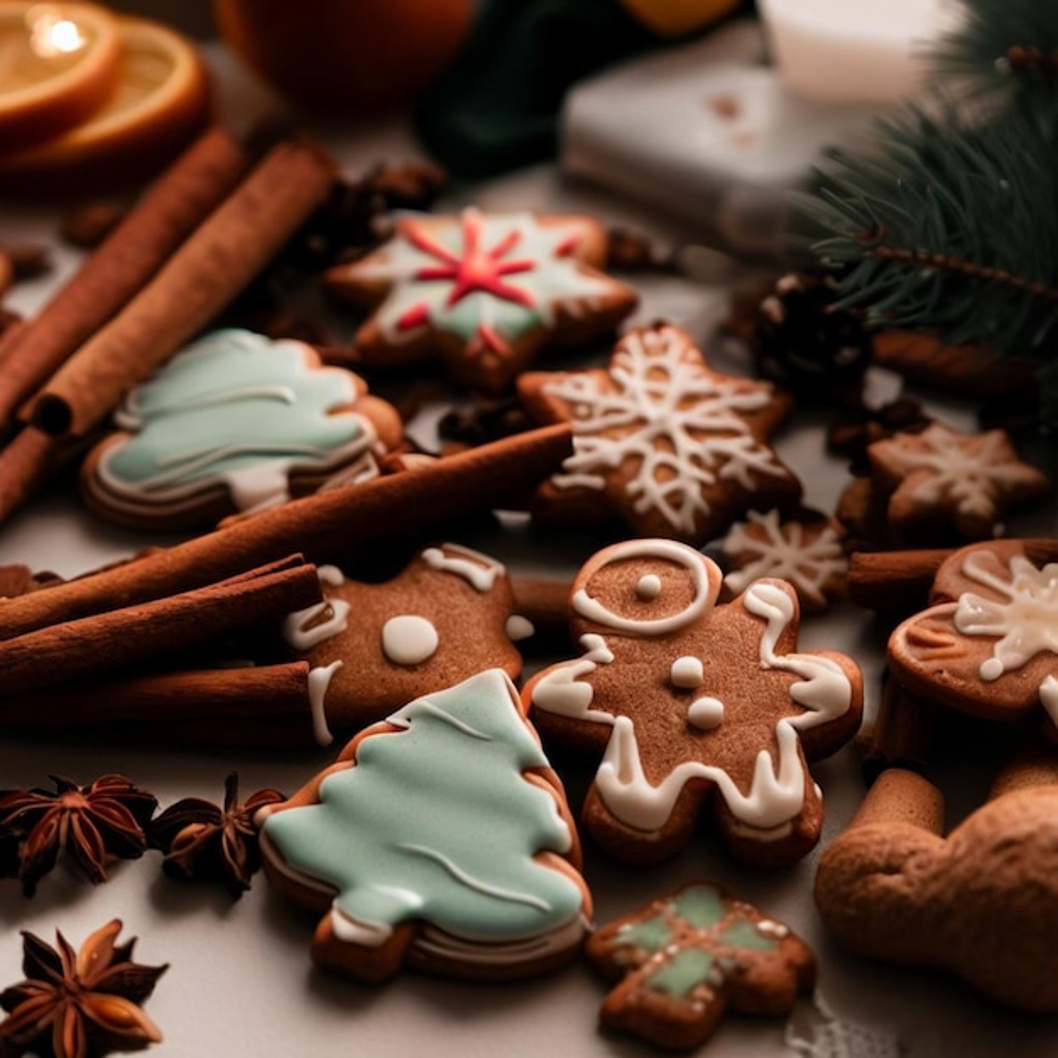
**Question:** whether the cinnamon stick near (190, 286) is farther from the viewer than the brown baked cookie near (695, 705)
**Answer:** yes

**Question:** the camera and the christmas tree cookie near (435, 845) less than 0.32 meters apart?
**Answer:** no

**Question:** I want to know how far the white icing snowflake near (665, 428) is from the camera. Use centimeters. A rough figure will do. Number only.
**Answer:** 56

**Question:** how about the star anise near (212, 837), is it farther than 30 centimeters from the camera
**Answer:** yes

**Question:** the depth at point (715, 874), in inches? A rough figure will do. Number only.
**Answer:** 19

